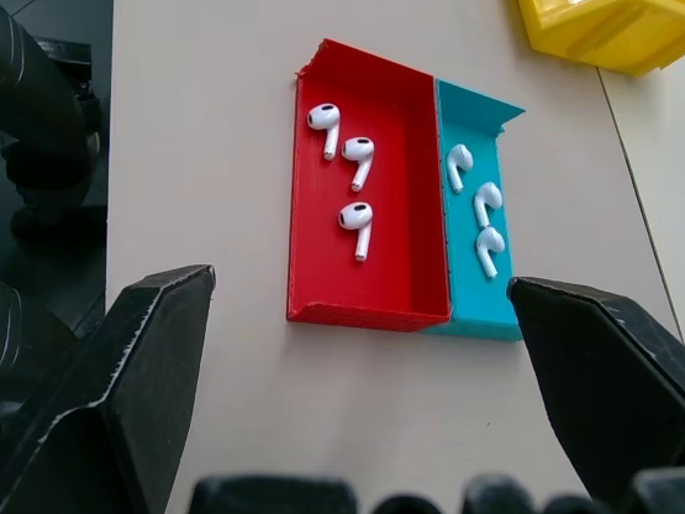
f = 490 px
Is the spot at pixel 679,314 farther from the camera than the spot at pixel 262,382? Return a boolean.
true

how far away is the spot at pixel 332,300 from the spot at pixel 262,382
5.2 centimetres

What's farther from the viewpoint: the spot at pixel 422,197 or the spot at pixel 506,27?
the spot at pixel 506,27

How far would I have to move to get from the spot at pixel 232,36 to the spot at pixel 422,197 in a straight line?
13.8 centimetres

